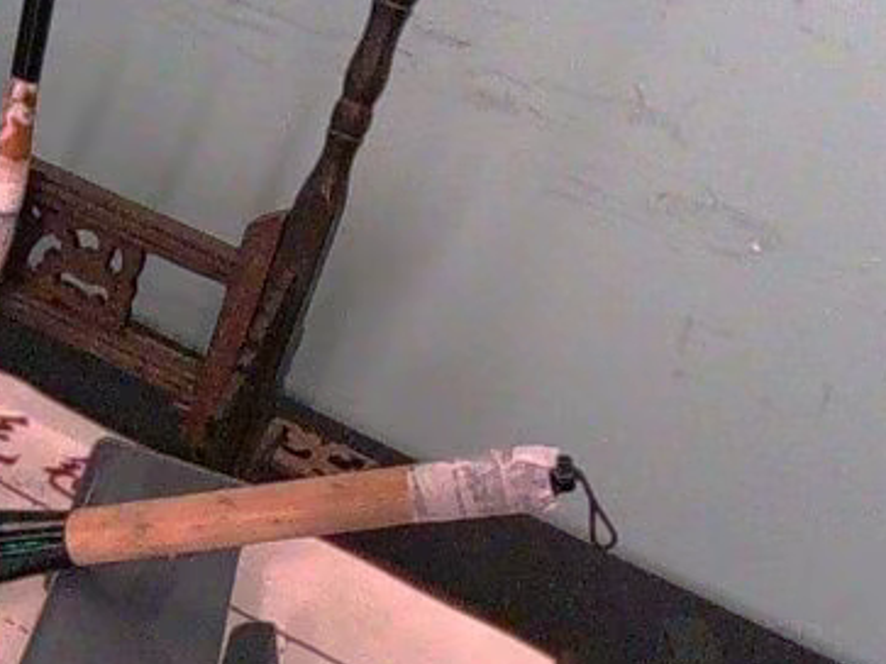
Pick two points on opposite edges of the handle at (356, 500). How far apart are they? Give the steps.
Physical size ≈ 11.2 cm
Edge pixels: (64, 535), (551, 477)
Size in pixels = √((551 − 64)² + (535 − 477)²) = 490 px
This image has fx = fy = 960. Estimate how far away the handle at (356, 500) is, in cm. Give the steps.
Distance from the camera = focal length × physical size / size in pixels = 960 × 11.2 / 490 = 21.9 cm
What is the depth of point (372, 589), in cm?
35.7
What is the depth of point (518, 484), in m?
0.21
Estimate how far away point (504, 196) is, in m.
0.41
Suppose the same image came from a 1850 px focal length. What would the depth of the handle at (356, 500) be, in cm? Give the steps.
Distance from the camera = focal length × physical size / size in pixels = 1850 × 11.2 / 490 = 42.3 cm
